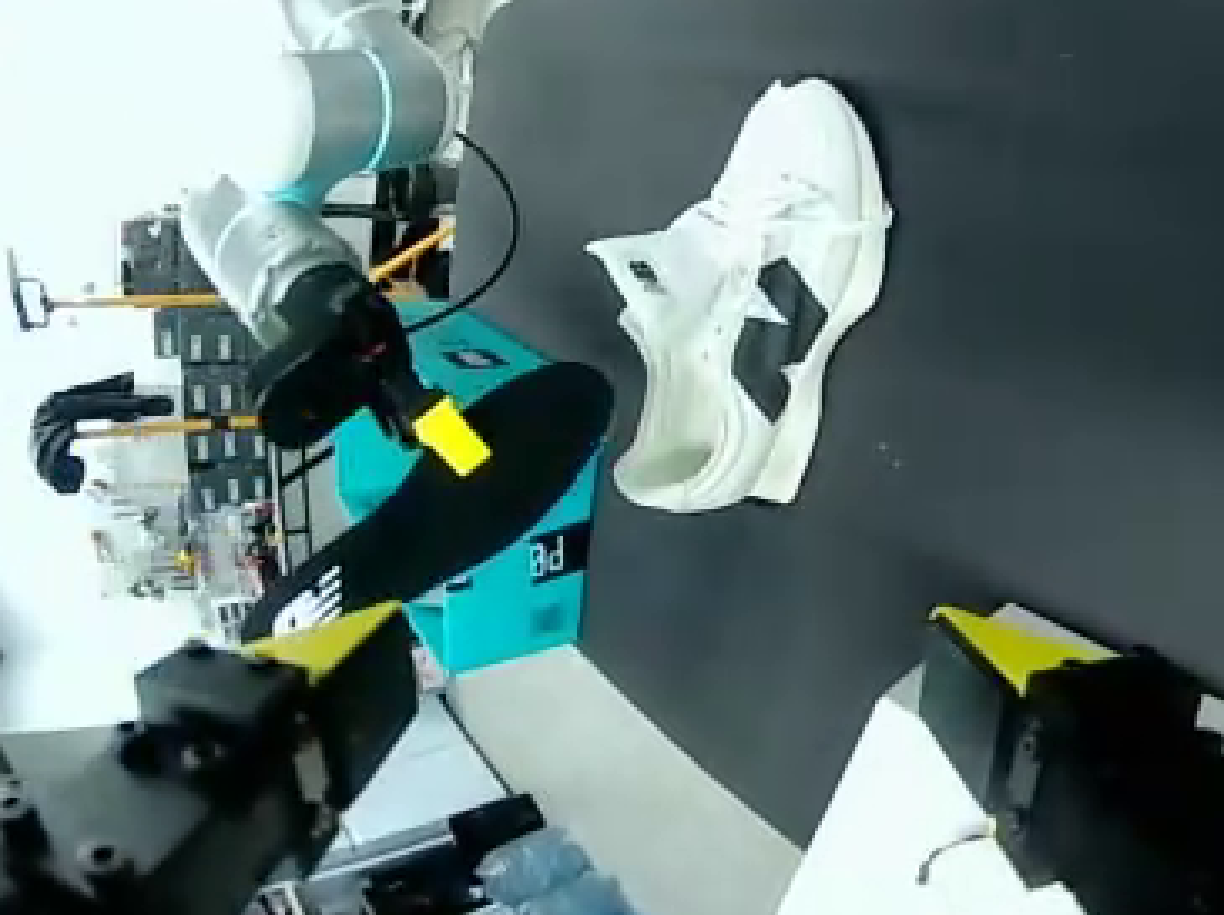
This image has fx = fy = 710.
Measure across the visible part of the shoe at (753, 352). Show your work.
Real span ≈ 23.2 cm
Opposite edges: (731, 157), (770, 500)
Apparent span = √((770 - 731)² + (500 - 157)²) = 345 px
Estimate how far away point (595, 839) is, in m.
2.26
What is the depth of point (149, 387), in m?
2.33
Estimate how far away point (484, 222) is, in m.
0.84
